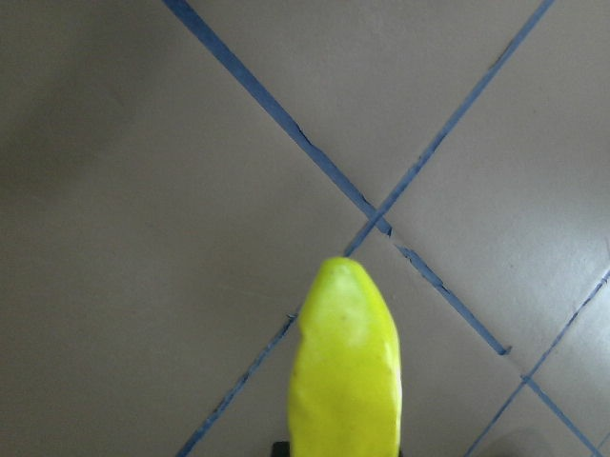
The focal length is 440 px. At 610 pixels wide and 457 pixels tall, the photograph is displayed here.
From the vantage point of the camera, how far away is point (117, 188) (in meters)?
0.278

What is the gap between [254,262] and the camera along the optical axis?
0.343m

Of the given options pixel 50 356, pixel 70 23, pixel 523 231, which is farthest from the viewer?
pixel 523 231

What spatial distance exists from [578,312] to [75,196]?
0.636m

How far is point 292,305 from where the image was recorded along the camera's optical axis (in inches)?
14.73

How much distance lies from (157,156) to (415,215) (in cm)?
23.2

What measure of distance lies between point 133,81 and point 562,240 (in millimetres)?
501

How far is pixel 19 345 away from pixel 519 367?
570mm

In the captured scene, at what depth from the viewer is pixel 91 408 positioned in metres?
0.321

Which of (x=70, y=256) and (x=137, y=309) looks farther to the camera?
(x=137, y=309)

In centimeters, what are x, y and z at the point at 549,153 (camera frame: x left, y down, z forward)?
(-25.5, -8.1, 46.3)

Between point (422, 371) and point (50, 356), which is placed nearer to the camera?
point (50, 356)

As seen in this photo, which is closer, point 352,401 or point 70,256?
point 352,401

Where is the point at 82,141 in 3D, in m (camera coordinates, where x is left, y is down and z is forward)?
(0.131, -0.053, 0.260)

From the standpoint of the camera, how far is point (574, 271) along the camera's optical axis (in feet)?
1.868

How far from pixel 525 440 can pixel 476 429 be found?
145mm

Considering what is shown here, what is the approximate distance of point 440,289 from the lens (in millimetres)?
458

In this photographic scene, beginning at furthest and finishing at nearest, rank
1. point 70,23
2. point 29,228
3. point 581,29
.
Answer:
point 581,29 > point 29,228 > point 70,23

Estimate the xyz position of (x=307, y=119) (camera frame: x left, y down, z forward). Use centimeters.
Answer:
(-0.1, -8.1, 32.2)

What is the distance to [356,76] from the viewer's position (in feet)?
1.078

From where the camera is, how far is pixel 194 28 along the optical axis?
266 millimetres

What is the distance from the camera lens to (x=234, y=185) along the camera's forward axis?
0.313 m

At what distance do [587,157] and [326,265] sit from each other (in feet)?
1.566
